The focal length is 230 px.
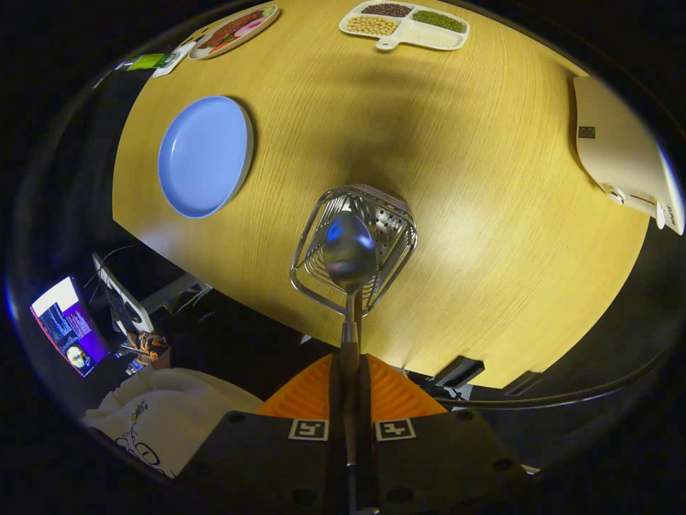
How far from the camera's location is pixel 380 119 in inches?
8.00

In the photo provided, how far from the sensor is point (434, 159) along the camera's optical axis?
206mm

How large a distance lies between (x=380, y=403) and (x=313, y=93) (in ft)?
1.055

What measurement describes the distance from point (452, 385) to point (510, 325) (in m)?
0.153

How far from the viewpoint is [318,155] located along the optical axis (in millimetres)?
238

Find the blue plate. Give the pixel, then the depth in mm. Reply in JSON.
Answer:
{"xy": [204, 156], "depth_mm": 268}

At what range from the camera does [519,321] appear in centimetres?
23.9

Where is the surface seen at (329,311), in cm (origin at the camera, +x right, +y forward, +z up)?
(-2.0, 31.7, -8.6)

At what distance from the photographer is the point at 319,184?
0.251m

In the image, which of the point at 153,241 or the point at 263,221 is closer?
the point at 263,221

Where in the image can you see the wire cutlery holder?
(389, 215)

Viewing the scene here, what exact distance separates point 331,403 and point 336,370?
0.030 m

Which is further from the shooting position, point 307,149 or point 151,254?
point 151,254

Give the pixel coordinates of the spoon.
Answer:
[350,252]

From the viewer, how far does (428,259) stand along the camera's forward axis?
0.813 feet

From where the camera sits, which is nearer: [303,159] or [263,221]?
[303,159]

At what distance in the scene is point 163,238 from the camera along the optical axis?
0.376m

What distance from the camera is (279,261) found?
12.13 inches

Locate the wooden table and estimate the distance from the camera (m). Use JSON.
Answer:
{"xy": [496, 215], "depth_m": 0.206}

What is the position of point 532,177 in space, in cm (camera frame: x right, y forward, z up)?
(20.0, 17.5, 10.2)

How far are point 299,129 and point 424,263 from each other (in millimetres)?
229
